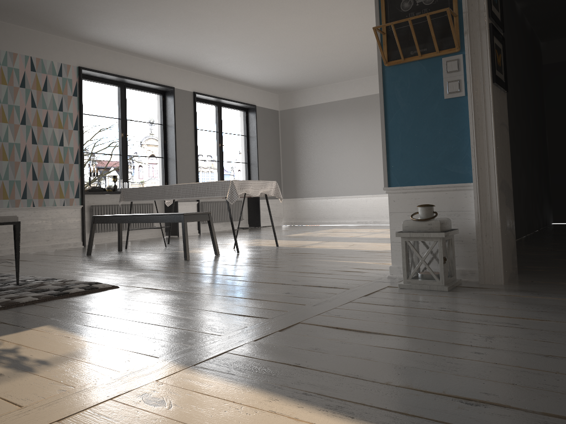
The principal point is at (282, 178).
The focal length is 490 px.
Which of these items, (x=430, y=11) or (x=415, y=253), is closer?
(x=415, y=253)

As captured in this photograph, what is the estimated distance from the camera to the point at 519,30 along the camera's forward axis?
641 cm

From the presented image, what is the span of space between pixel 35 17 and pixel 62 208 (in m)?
2.53

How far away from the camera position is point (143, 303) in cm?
268

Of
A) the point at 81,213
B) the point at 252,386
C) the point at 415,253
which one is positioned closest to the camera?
the point at 252,386

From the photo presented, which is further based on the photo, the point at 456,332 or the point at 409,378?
the point at 456,332

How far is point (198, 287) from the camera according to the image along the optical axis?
3108 millimetres

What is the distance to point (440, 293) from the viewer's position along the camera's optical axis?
262cm

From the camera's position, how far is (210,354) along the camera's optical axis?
1722 millimetres

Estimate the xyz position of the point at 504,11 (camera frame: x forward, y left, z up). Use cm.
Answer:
(568, -258, 194)

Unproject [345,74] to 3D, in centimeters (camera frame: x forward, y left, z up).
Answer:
(965, -123, 206)

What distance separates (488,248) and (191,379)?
2.02 meters

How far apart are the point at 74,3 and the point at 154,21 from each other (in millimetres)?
1018

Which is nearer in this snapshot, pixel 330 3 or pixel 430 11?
pixel 430 11

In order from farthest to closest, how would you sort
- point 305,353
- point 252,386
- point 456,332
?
point 456,332, point 305,353, point 252,386

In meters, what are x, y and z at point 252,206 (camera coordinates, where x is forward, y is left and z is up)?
(10.45, 0.64, -0.60)

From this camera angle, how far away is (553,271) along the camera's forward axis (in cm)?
319

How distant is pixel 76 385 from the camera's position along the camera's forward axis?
147 cm

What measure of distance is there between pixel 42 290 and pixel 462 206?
8.87 ft

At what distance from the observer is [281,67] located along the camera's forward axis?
29.5 ft

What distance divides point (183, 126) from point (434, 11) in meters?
6.44

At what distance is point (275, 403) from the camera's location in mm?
1286

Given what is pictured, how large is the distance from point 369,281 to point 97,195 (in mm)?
5662
